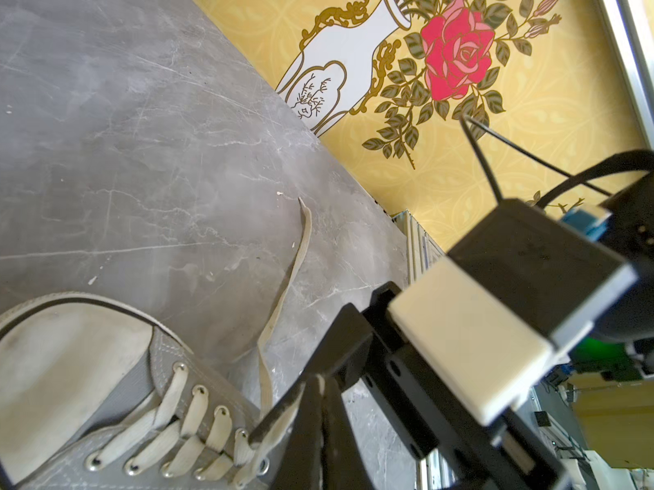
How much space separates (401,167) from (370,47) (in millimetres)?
218

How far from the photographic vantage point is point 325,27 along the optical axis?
1.451 ft

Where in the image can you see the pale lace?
(291, 279)

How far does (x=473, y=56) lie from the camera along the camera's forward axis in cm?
43.7

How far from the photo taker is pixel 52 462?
0.11 meters

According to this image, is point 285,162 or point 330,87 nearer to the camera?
point 285,162

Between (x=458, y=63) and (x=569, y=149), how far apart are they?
0.846ft

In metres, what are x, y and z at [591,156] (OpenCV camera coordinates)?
(0.474, -0.150, 0.507)

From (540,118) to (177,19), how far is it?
0.58 meters

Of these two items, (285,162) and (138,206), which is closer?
(138,206)

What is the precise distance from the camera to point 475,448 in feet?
0.36

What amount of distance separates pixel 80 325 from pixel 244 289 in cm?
13.0

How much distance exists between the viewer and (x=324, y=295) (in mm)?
326

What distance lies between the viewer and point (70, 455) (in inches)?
4.48

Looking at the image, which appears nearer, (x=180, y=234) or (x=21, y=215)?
(x=21, y=215)

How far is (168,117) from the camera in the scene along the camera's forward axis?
26.6 centimetres

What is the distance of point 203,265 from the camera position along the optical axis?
0.757 feet

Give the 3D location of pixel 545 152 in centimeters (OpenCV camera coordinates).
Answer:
(40.1, -16.0, 51.5)

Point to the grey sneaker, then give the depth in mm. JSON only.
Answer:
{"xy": [62, 364], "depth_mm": 119}
